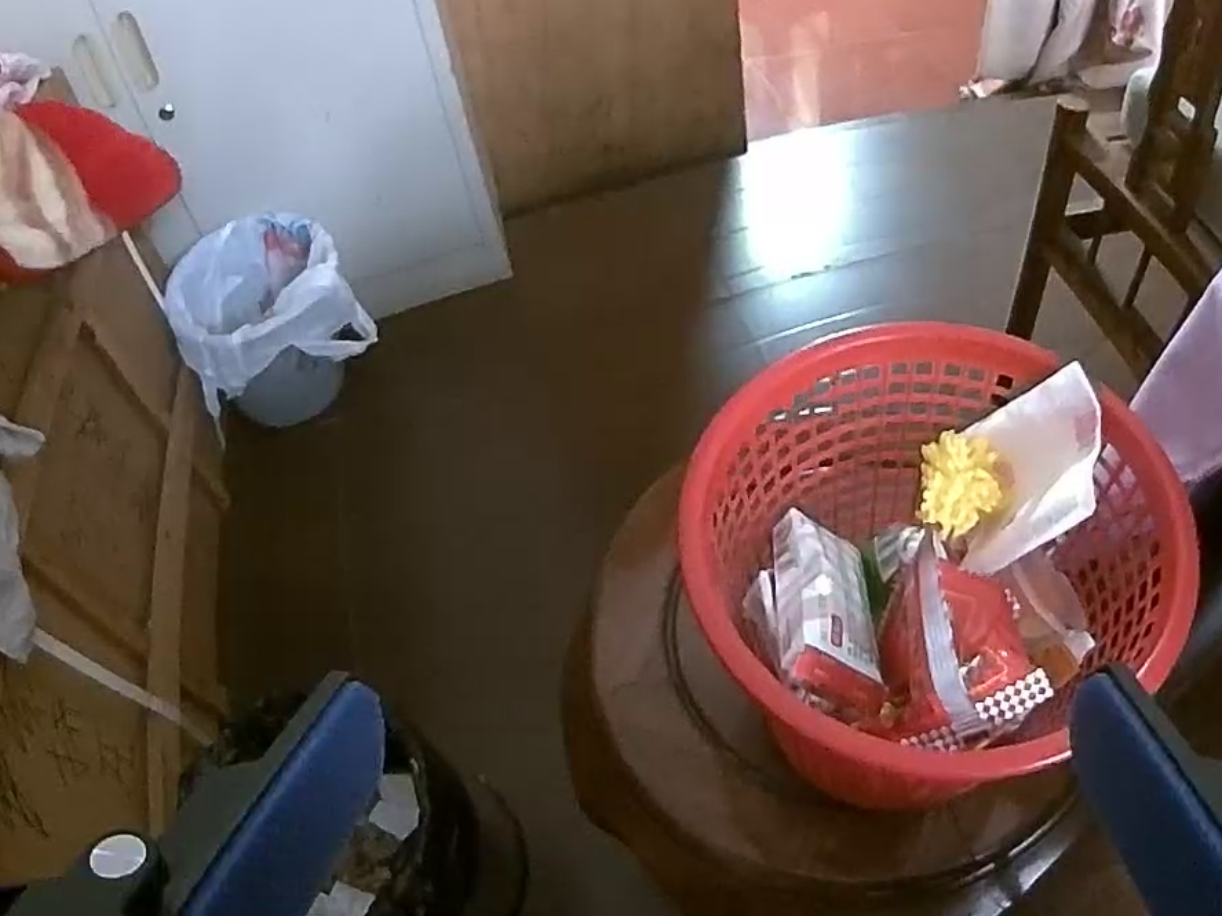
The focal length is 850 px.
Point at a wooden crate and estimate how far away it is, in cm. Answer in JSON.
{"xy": [94, 495], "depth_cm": 69.5}
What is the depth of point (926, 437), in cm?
42.7
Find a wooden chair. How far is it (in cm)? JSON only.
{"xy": [1182, 109], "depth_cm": 59.5}
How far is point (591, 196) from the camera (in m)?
1.484
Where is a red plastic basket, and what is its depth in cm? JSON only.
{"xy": [824, 440], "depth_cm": 41.4}
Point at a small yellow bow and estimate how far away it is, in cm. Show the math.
Pixel: (962, 484)
Edge pixels: (962, 540), (968, 435)
Span in pixels = sqrt((968 - 962)^2 + (540 - 435)^2) = 105 px
Actual span: about 4.9 cm
Distance = focal length * actual span / span in pixels = 850 * 4.9 / 105 = 39.7 cm
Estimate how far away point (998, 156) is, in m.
1.537
